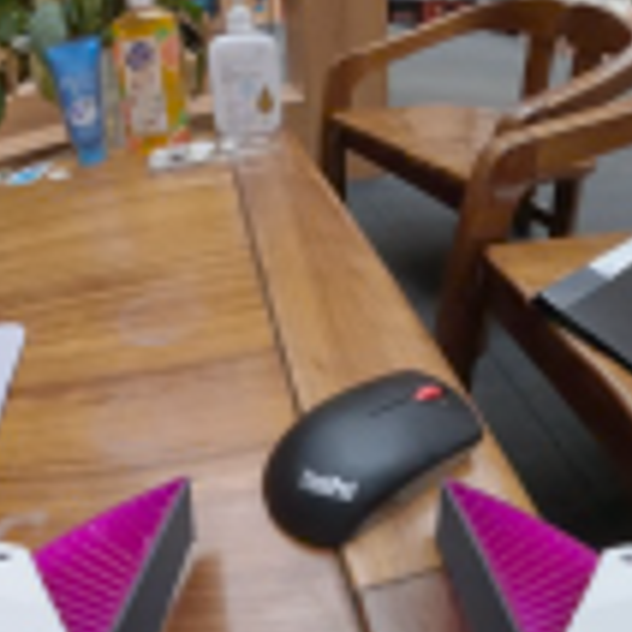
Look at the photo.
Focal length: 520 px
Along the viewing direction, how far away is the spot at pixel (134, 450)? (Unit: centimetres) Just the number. 24.0
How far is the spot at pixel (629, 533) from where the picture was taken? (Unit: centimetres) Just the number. 75.3
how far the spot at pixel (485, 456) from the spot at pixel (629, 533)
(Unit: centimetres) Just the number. 79.0
